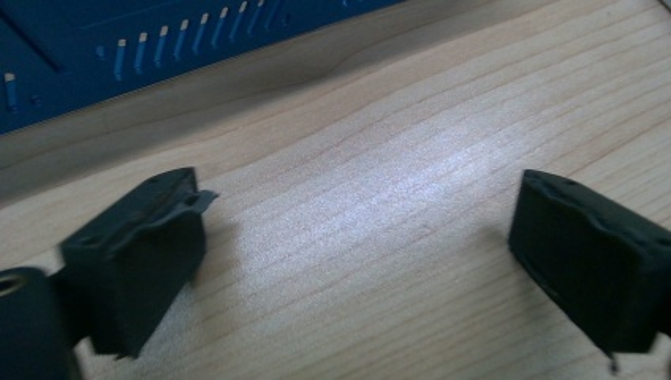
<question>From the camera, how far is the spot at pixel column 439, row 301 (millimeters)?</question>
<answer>Roughly 94 mm.</answer>
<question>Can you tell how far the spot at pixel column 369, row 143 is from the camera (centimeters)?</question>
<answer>Close to 11.3 cm.</answer>
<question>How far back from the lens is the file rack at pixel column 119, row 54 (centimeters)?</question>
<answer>It's about 10.5 cm away.</answer>
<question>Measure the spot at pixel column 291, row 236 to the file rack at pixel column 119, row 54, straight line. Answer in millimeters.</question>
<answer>Around 78 mm, point to point.</answer>
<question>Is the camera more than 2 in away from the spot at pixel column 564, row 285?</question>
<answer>yes</answer>
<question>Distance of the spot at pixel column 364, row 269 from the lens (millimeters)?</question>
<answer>I'd estimate 97 mm.</answer>
